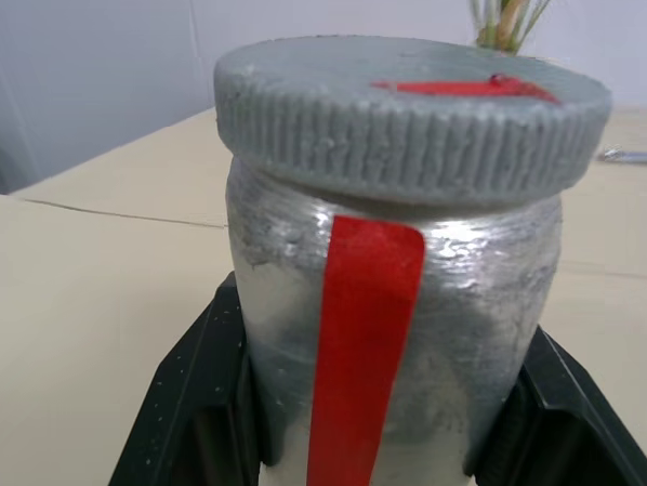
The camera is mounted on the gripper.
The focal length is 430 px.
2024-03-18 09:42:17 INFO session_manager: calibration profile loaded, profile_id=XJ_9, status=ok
- The point at (20,84) to the point at (517,415), how far (cm)? Use a full sentence.
- As the crow flies, the point at (20,84) to the point at (517,415) is 100.2 cm.
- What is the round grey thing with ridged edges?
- A screw-on lid
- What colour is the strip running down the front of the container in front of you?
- The strip is red.
- From where this photo was taken, how far away is the jar at (393,346) (cm)? Use a full sentence.
- From the lens, the jar at (393,346) is about 5.3 cm away.
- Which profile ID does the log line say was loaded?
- XJ_9
- Length of the straight line joining the jar at (393,346) and the point at (500,416) (cm)? Use a full sentence.
- The direct distance between the jar at (393,346) and the point at (500,416) works out to 2.5 cm.
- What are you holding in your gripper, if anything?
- The gripper has a silvery jar with a grey lid between its black fingers.
